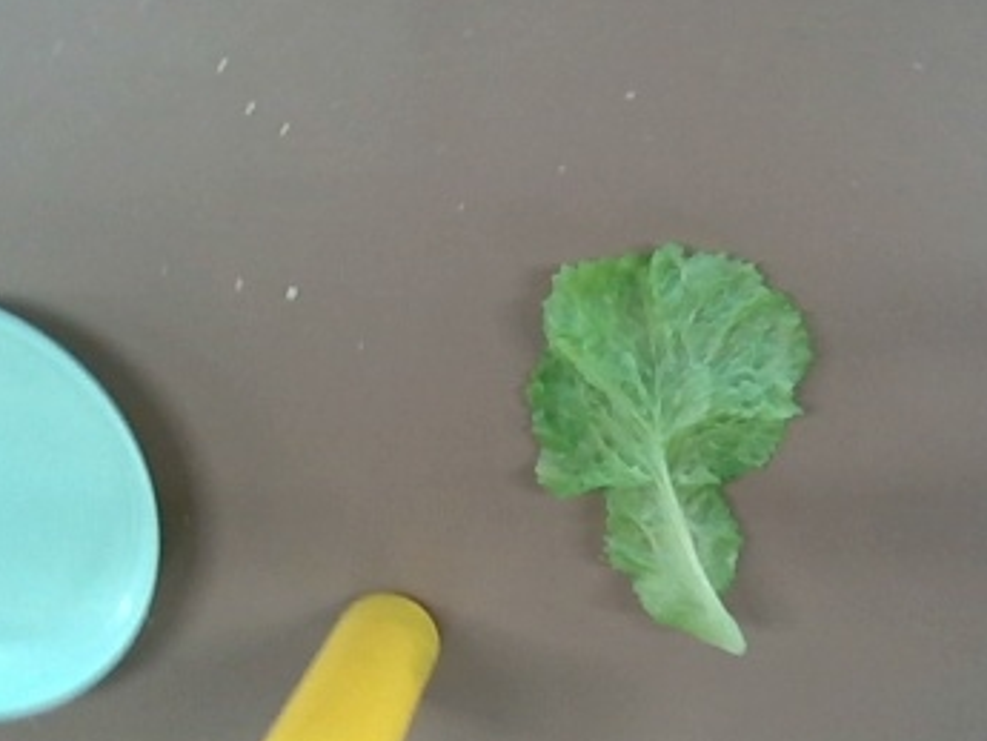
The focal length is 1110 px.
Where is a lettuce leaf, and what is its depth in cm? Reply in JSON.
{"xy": [676, 359], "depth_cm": 45.0}
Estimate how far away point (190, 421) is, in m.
0.487
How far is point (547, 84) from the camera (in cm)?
44.0
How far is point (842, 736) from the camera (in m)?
0.509
